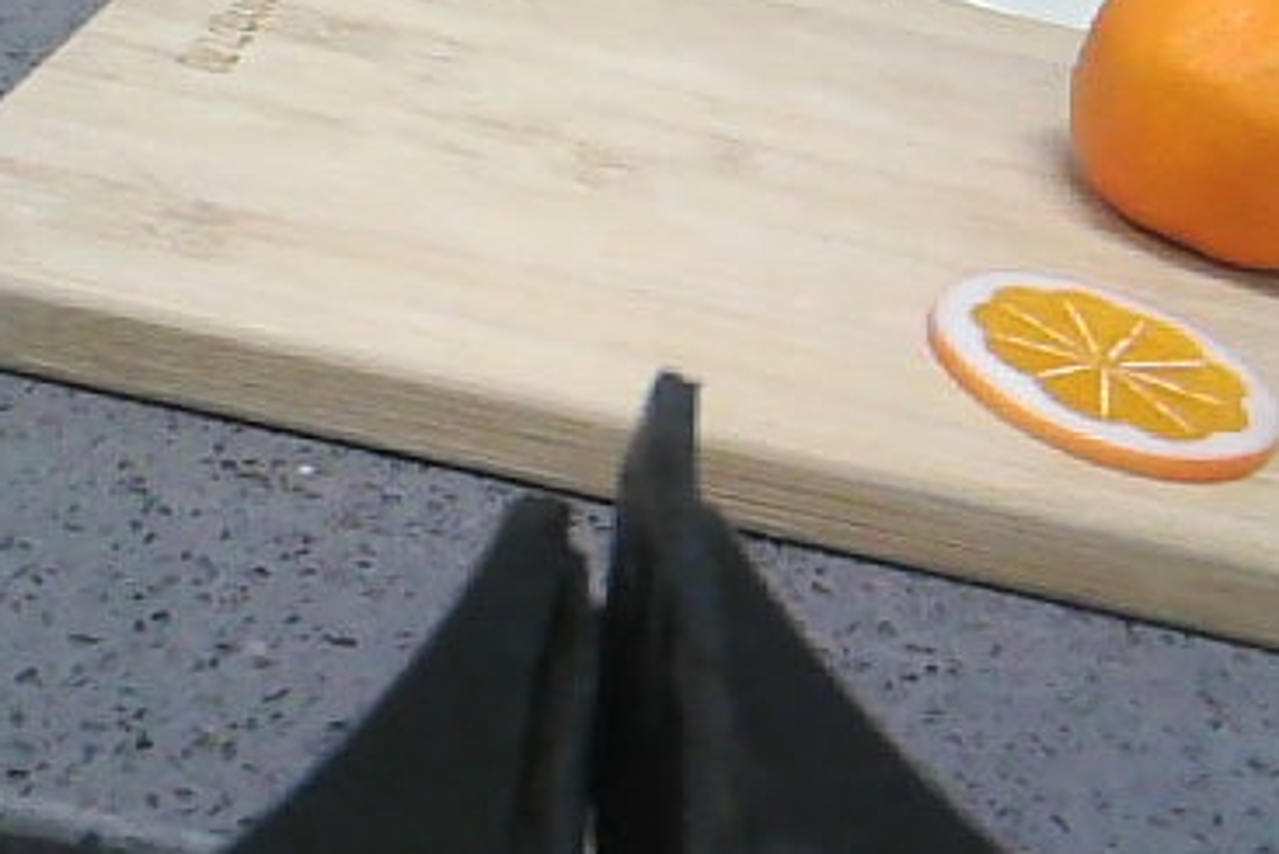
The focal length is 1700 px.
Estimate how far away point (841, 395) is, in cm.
26.6
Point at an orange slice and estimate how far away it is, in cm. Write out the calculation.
Position in the image: (1109, 381)
Endpoints: (936, 310), (1273, 445)
Span in the image = √((1273 − 936)² + (445 − 310)²) = 363 px
True span ≈ 5.6 cm
Depth = focal length × true span / span in the image = 1700 × 5.6 / 363 = 26.2 cm
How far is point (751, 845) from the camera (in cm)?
7.6
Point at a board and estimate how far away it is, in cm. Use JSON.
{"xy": [412, 165], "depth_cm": 30.5}
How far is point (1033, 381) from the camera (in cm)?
27.3
